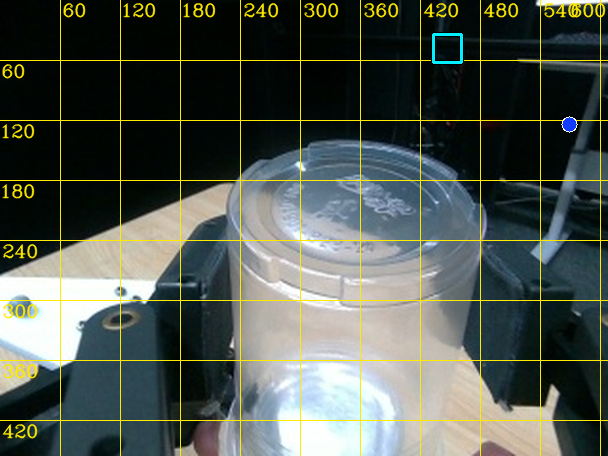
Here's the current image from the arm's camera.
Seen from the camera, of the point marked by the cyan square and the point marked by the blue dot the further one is the point marked by the blue dot.
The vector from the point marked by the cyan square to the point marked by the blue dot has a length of 103.5 centimetres.
